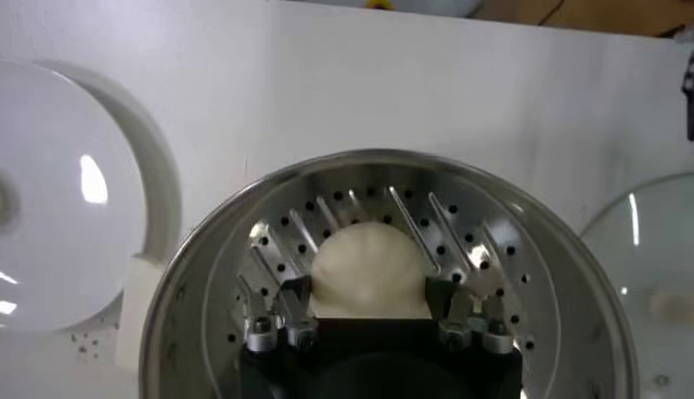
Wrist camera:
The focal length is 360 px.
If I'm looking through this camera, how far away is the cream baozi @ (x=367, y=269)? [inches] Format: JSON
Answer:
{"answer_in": 8.6}
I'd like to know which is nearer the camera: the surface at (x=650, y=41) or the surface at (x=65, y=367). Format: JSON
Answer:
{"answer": "surface at (x=650, y=41)"}
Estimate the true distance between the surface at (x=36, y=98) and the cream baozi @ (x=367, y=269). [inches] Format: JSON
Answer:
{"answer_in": 17.8}
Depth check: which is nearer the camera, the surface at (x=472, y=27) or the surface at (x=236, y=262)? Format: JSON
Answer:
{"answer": "surface at (x=236, y=262)"}
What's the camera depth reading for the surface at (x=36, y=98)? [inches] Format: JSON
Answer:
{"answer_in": 16.1}
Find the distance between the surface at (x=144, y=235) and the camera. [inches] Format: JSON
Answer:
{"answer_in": 16.4}
